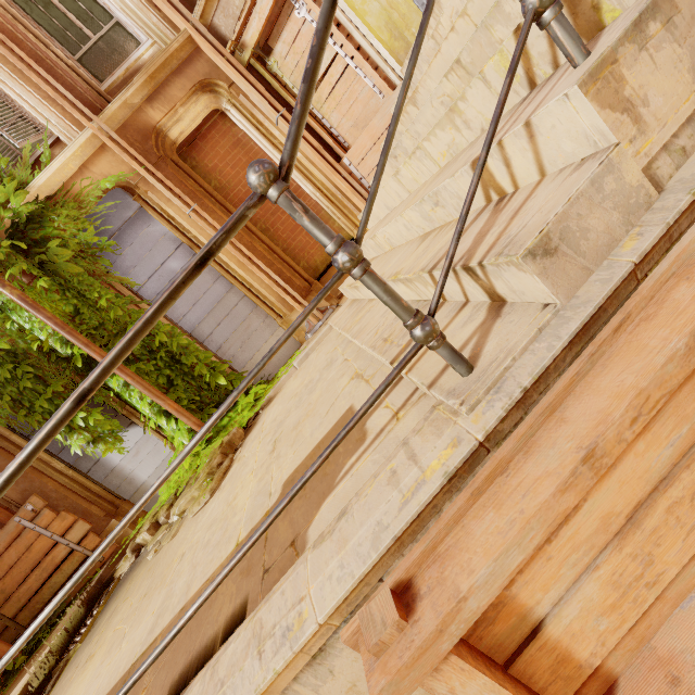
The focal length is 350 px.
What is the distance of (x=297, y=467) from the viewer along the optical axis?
7.97 ft

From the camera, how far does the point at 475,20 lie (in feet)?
8.49

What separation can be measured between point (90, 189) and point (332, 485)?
631 cm

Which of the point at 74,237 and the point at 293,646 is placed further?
the point at 74,237

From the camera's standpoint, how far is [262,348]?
6.51m

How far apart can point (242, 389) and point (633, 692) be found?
5.18 feet

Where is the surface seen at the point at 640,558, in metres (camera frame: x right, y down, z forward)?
(0.91, 0.66, 1.08)

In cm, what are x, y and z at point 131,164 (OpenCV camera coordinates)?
(-335, -285, 541)

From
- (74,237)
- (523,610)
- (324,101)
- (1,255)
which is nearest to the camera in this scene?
(523,610)

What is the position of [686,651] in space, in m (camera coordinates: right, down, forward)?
(1.05, 0.94, 1.08)

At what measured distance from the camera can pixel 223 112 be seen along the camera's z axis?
20.5 ft

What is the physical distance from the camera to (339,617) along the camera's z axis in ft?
3.64

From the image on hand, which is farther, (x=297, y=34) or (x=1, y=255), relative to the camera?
(x=297, y=34)

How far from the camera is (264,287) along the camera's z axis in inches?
244

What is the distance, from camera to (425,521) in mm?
1112

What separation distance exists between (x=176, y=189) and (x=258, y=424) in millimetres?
3976

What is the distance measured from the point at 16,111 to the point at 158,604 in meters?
7.34

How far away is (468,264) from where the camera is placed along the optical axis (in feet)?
4.55

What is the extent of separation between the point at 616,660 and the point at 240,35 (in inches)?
309

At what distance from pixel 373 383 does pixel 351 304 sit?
92.5 inches

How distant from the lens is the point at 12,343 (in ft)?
17.2

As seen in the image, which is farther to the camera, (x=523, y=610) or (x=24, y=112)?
(x=24, y=112)

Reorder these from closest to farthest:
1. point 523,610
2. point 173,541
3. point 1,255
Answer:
1. point 523,610
2. point 173,541
3. point 1,255
